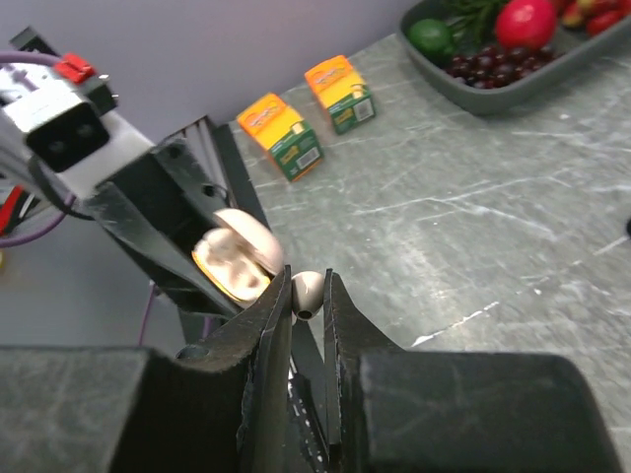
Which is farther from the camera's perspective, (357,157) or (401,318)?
(357,157)

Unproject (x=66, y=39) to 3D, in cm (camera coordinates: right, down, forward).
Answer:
(-37.4, -28.4, 55.9)

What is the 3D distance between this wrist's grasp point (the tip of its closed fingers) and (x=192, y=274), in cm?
10.7

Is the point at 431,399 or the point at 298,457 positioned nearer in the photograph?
the point at 431,399

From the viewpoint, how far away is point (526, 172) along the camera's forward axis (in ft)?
1.64

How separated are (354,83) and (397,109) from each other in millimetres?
80

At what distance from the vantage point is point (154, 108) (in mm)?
684

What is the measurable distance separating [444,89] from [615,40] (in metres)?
0.23

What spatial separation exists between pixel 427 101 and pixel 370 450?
635mm

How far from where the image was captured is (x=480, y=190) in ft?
1.67

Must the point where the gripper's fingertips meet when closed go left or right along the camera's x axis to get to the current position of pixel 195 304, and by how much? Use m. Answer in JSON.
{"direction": "left", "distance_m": 0.082}

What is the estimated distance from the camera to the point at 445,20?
0.65 m

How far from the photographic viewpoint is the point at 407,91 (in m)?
0.63

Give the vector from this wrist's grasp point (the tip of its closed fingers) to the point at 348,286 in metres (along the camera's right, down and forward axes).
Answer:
(0.038, 0.048, 0.351)

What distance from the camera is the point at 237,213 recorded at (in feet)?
0.73

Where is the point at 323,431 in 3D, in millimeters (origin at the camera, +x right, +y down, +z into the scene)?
(1, 221, 433)

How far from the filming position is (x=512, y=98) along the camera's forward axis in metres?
0.51

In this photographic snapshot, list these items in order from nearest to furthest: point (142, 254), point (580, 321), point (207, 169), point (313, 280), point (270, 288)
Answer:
point (270, 288)
point (313, 280)
point (142, 254)
point (580, 321)
point (207, 169)

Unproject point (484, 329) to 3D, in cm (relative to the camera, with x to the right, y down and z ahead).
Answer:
(18.0, 10.6, 42.8)

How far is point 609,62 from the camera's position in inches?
21.28

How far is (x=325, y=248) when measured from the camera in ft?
1.76

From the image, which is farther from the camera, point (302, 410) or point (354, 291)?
point (354, 291)

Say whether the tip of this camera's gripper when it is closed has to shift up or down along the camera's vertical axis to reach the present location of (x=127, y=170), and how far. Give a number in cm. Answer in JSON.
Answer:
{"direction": "up", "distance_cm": 5.9}

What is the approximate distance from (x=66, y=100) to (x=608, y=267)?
0.51 metres

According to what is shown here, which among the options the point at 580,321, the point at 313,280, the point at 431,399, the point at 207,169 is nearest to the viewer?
the point at 431,399

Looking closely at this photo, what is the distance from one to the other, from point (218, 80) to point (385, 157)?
34.0cm

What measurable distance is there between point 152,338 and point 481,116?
0.57 meters
